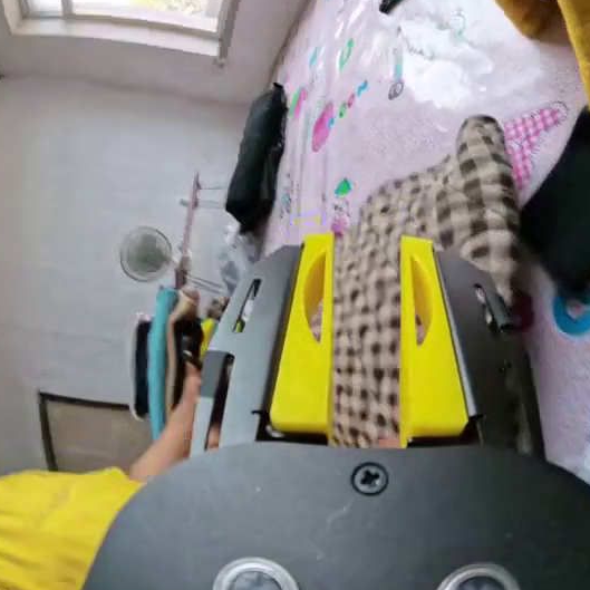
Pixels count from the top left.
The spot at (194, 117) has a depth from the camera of 2282 mm.
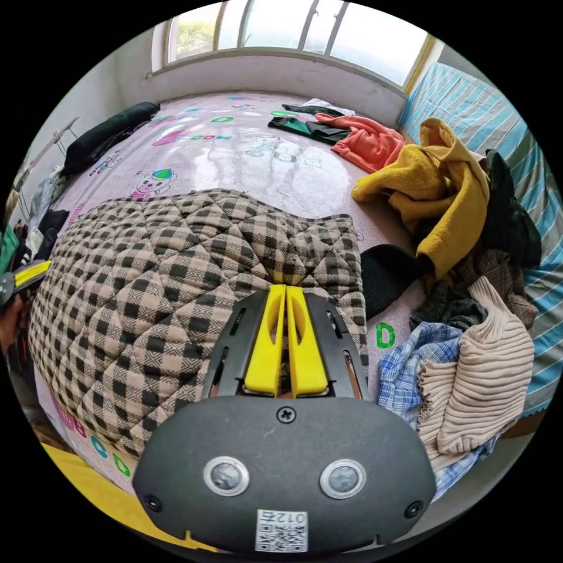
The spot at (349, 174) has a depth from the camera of 365 mm.
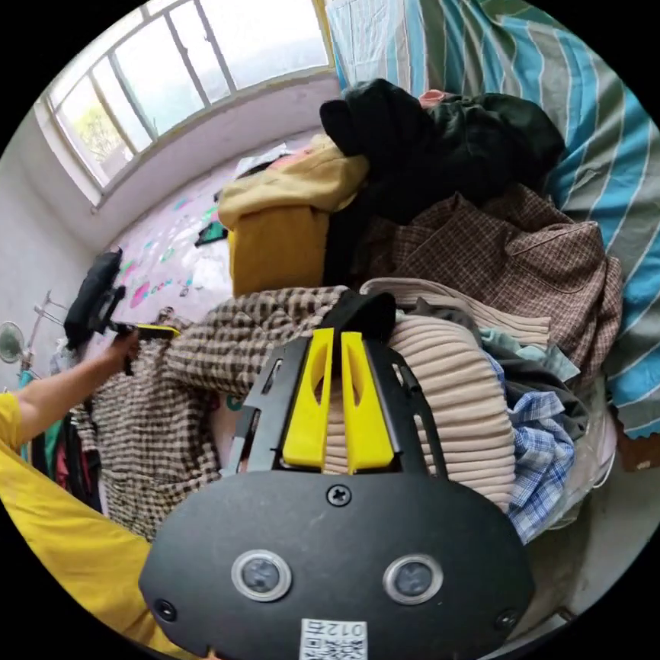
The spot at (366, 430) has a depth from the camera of 67 mm.
